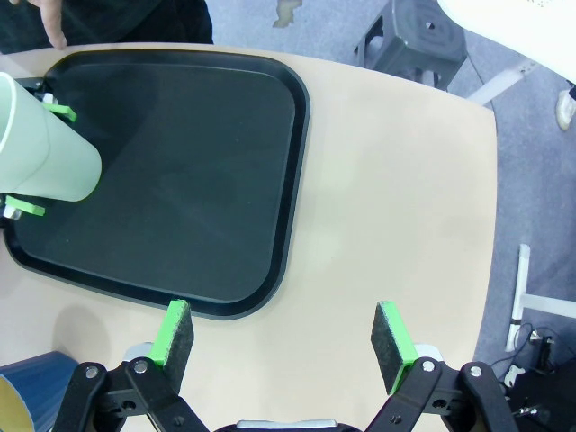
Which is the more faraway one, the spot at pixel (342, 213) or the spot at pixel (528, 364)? The spot at pixel (528, 364)
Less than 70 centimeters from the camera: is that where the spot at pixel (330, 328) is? Yes
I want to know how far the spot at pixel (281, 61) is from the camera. 31.9 centimeters
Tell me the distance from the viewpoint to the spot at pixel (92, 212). 30.0 centimeters
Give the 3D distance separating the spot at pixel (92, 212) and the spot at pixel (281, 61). 25.8 centimeters
